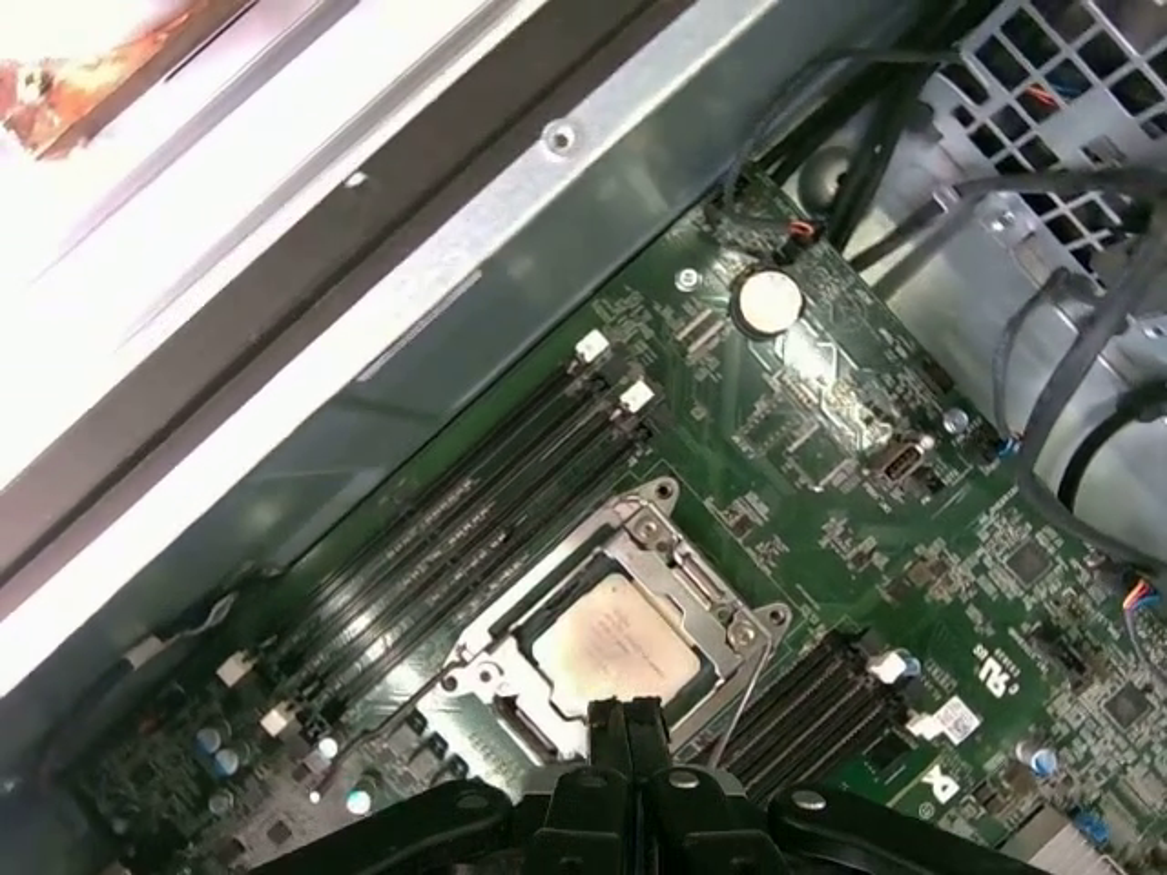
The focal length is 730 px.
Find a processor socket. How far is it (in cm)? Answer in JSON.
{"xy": [622, 615], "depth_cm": 22.9}
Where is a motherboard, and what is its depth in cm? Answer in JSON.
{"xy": [726, 493], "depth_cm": 23.8}
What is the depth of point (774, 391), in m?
0.24
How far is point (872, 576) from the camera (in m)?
0.24
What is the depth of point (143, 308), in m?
0.26
